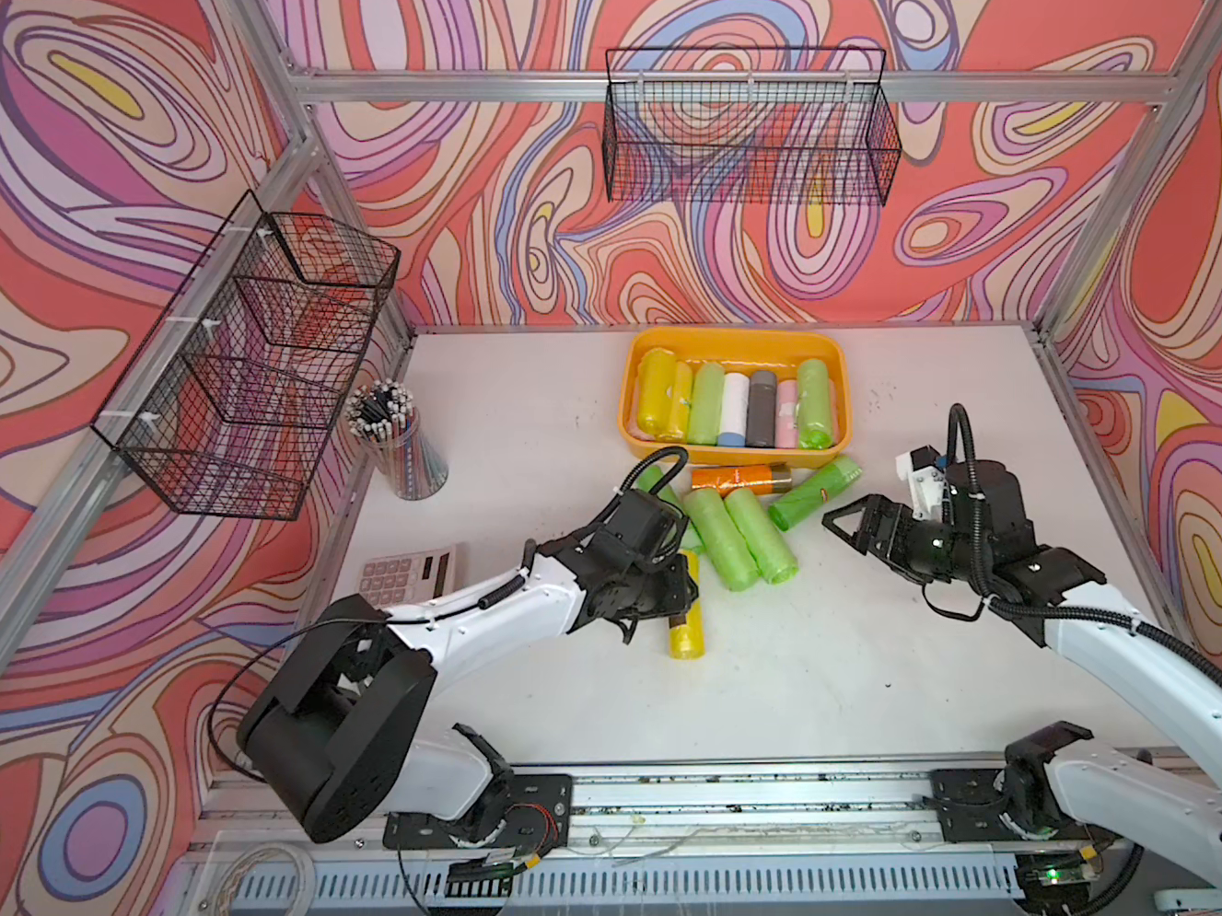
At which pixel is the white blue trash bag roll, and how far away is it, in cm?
(734, 428), 102.9 cm
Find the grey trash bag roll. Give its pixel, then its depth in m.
(762, 388), 1.089 m
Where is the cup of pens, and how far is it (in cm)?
(385, 422), 87.1 cm
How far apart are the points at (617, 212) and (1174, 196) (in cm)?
82.0
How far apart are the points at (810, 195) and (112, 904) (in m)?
1.16
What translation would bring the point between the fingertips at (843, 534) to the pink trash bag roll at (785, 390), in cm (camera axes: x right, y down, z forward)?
-3.9, -17.7, 24.4
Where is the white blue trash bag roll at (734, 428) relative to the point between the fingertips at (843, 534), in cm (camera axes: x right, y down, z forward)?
-12.3, -11.9, 20.1
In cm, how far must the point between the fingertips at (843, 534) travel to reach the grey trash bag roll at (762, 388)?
32.6
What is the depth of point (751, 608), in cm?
89.8
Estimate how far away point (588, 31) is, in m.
0.88
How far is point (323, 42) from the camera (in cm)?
87.4
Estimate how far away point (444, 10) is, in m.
0.85
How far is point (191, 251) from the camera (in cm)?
73.8
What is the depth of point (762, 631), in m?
0.89
